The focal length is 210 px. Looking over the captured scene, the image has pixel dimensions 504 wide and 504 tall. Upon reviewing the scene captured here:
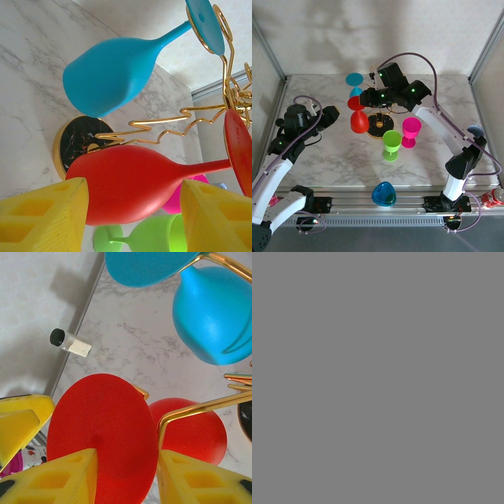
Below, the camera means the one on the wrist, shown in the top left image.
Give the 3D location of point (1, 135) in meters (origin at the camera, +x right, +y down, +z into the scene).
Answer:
(-0.189, 0.015, 0.317)

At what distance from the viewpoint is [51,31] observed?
446mm

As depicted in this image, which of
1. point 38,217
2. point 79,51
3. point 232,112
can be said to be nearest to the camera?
point 38,217

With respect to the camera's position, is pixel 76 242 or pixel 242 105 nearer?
pixel 76 242

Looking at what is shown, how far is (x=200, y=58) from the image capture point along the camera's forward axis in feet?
2.420

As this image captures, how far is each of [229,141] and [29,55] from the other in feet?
1.282

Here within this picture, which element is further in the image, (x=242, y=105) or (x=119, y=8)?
(x=119, y=8)

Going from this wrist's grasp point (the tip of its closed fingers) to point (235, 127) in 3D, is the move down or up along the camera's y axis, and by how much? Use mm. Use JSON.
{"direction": "up", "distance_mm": 28}

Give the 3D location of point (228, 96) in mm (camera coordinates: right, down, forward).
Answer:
(117, -34, 231)

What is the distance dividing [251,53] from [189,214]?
2.707 ft

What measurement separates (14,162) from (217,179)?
0.739m

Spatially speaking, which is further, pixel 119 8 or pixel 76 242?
pixel 119 8

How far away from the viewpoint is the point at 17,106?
34.7 cm

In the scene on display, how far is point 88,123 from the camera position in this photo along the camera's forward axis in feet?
1.380

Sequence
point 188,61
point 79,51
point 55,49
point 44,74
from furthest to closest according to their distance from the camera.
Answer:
1. point 188,61
2. point 79,51
3. point 55,49
4. point 44,74

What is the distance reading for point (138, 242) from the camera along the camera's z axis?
31.3 centimetres

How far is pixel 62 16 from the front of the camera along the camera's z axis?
48.2 centimetres

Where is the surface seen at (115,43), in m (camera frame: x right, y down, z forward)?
(-0.011, -0.088, 0.218)

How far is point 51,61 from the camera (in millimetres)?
423

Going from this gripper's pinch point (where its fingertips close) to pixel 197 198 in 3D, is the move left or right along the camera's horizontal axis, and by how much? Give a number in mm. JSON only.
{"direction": "right", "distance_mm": 21}

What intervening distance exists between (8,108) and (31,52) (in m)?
0.128

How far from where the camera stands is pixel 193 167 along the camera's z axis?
0.166 metres

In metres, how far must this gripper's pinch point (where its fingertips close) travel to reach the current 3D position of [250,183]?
0.078

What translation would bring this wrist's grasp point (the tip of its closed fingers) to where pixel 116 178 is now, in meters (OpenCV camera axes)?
(-0.013, 0.018, 0.091)

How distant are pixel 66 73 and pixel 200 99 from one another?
82.5 cm

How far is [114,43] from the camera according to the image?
21.8cm

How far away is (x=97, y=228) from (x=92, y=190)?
0.233 m
